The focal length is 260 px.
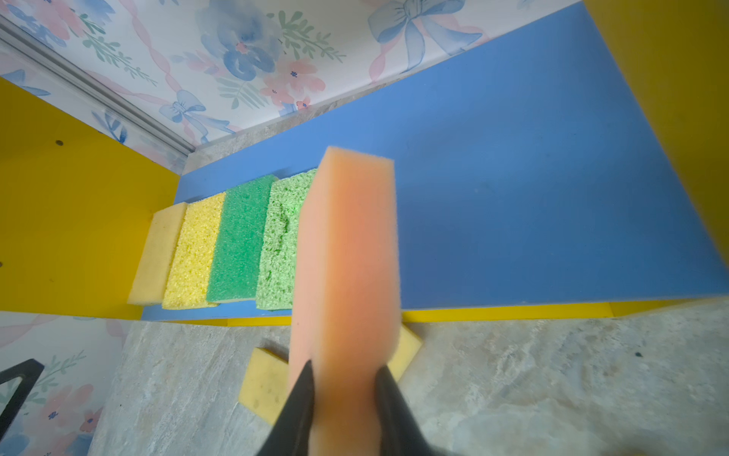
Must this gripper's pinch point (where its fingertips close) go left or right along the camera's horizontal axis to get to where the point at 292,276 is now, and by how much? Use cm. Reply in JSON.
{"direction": "left", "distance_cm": 4.1}

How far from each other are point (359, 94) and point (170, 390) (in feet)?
2.008

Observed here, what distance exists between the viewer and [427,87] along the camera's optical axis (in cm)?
22.7

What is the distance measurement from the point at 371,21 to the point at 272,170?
29.7cm

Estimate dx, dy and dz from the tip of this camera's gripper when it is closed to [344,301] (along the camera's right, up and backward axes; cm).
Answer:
(0.1, 2.9, 1.3)

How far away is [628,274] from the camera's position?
12.9 cm

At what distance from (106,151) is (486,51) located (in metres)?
0.428

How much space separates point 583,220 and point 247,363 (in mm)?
432

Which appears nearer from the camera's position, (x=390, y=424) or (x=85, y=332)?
(x=390, y=424)

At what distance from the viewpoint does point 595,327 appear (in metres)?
0.231

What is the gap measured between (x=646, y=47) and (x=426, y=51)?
347 millimetres

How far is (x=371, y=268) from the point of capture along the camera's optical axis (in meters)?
0.085

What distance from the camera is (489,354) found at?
0.260 metres

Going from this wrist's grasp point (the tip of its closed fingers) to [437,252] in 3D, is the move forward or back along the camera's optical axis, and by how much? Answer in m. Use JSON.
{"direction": "forward", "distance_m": 0.084}

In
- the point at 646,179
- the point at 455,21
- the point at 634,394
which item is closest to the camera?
the point at 646,179

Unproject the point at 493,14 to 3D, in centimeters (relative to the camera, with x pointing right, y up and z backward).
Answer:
(21.9, 29.4, -37.5)

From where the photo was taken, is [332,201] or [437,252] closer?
[332,201]

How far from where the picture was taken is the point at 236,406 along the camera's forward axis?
381 millimetres

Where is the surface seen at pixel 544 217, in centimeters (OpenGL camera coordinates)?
(12.1, 0.6, -15.4)

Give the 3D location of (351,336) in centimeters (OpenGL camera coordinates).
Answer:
(0.2, -3.1, -7.9)

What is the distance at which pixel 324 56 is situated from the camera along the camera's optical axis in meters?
0.465

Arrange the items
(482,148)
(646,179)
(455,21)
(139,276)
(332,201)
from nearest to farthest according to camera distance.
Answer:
(332,201) < (646,179) < (482,148) < (139,276) < (455,21)

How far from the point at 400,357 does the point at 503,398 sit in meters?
0.101

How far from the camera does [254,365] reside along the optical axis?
1.199 feet

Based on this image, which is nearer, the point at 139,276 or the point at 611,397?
the point at 611,397

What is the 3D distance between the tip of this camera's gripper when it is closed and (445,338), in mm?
227

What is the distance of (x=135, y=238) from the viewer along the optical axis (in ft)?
1.086
